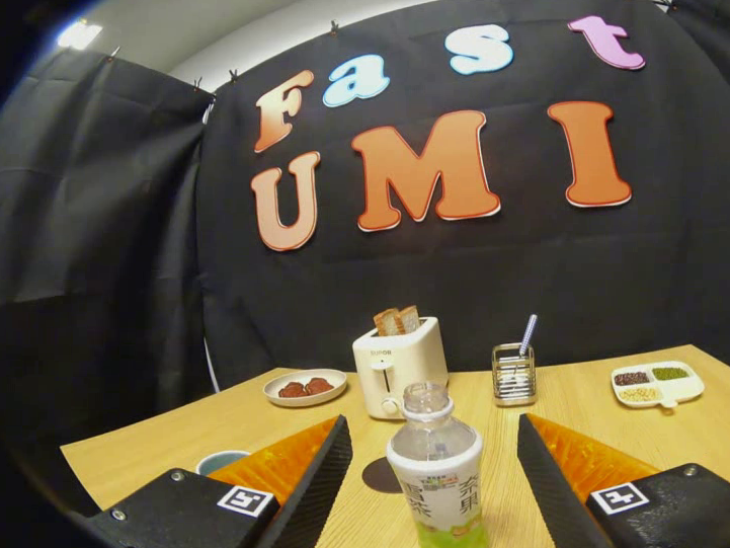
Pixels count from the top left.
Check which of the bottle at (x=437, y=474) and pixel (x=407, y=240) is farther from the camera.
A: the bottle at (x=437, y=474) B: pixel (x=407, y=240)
B: pixel (x=407, y=240)
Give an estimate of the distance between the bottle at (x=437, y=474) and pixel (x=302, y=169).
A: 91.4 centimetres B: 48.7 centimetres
A: 91.4 centimetres
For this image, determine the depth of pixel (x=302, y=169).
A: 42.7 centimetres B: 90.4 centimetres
B: 90.4 centimetres
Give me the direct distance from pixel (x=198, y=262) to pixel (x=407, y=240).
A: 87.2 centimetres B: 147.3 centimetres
A: 87.2 centimetres
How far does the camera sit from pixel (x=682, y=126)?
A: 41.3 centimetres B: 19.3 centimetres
A: 41.3 centimetres
